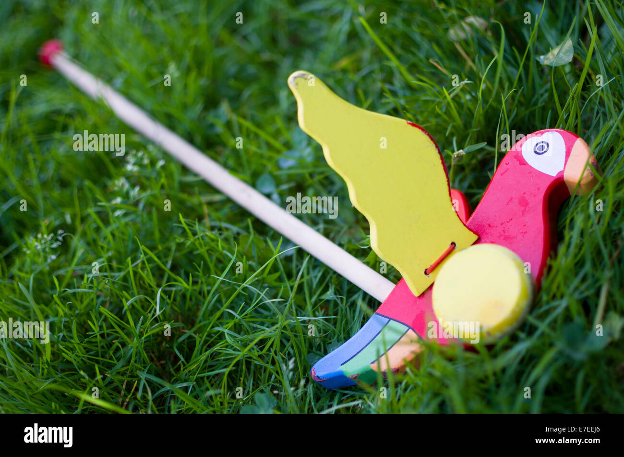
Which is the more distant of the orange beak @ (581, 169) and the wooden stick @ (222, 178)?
the wooden stick
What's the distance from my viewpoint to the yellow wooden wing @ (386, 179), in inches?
14.2 inches
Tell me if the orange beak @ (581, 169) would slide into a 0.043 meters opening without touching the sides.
yes
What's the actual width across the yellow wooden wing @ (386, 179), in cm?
5.8 centimeters
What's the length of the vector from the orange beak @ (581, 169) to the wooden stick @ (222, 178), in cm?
25.5 centimeters
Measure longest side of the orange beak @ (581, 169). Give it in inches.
1.3 inches
